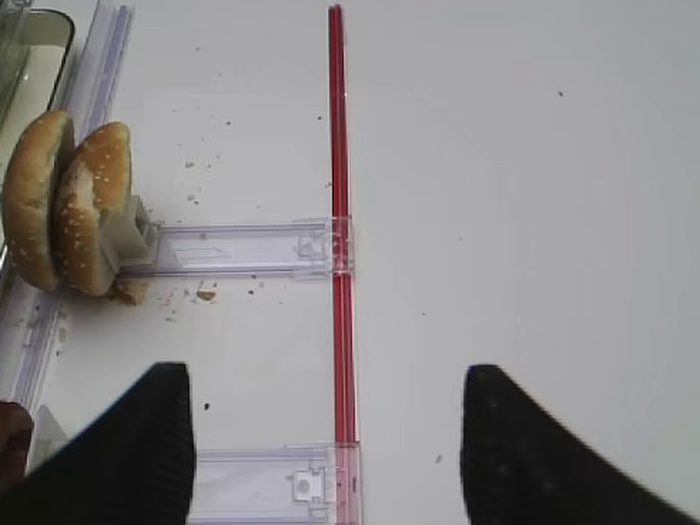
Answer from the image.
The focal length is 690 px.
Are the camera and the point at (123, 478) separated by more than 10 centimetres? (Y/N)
N
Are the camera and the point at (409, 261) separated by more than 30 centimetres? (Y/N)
Y
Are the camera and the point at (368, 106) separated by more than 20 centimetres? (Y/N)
Y
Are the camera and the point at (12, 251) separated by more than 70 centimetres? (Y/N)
N
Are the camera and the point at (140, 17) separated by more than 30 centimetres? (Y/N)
Y
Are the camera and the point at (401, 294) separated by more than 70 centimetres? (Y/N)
N
